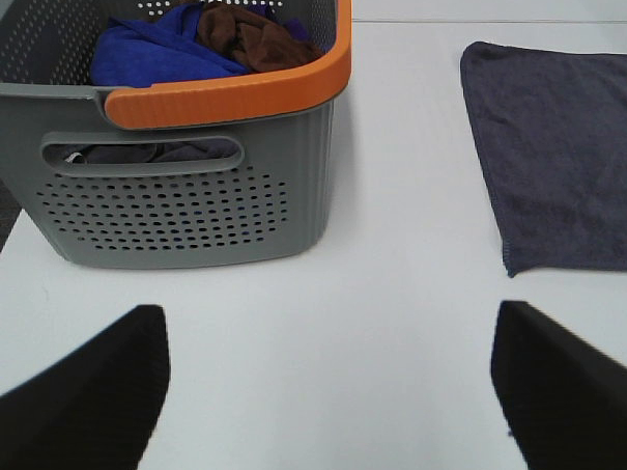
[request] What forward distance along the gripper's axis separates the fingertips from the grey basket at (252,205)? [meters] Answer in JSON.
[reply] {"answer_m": 0.247}
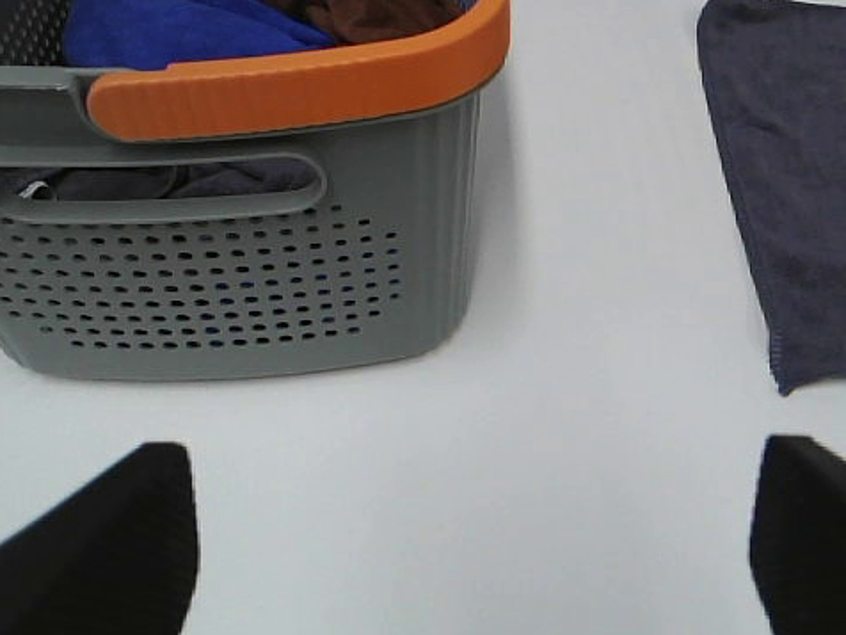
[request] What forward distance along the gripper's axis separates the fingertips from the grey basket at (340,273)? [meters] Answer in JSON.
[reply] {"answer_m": 0.247}
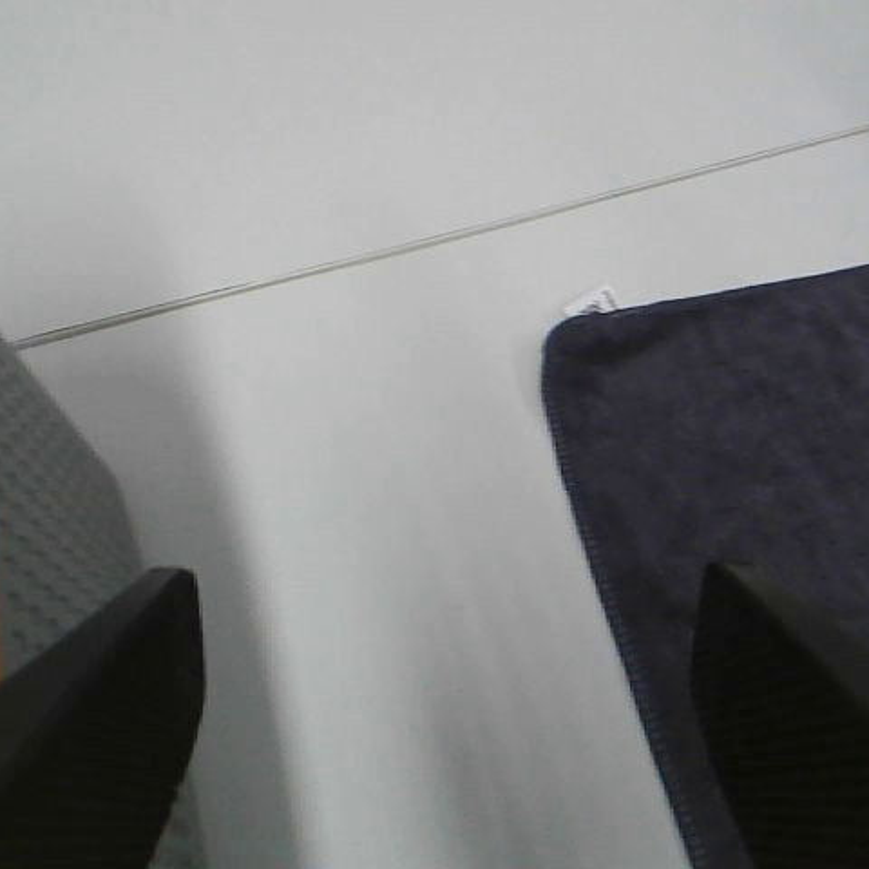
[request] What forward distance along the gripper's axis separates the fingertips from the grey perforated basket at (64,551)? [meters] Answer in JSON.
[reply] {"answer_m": 0.140}
